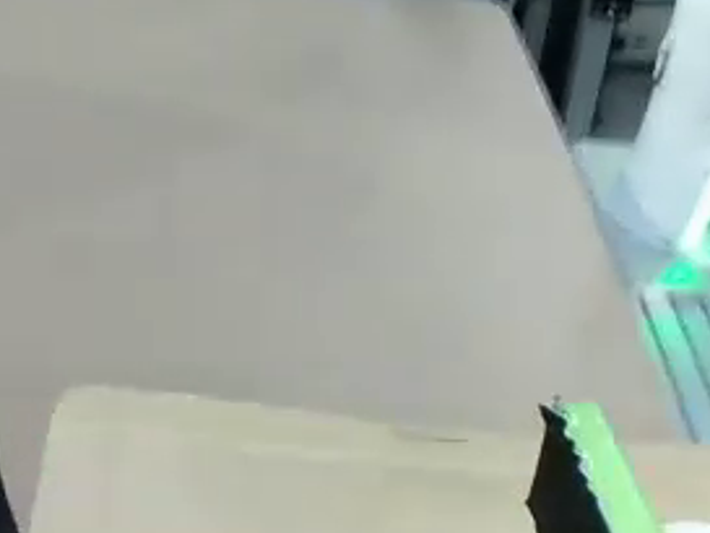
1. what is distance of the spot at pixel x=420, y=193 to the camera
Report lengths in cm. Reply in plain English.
The range from the camera to the spot at pixel x=420, y=193 is 62.6 cm.
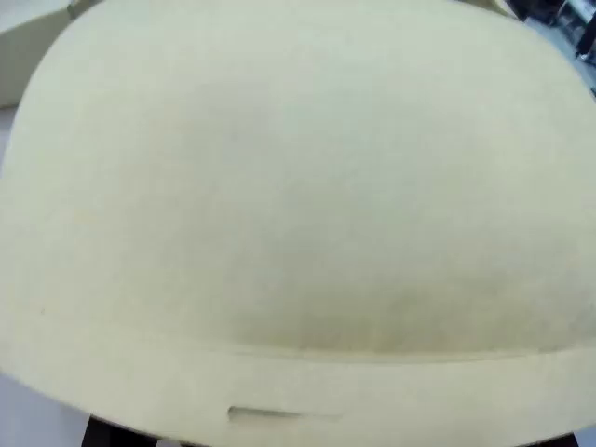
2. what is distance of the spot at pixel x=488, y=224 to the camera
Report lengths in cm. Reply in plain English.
The range from the camera to the spot at pixel x=488, y=224 is 8.1 cm.
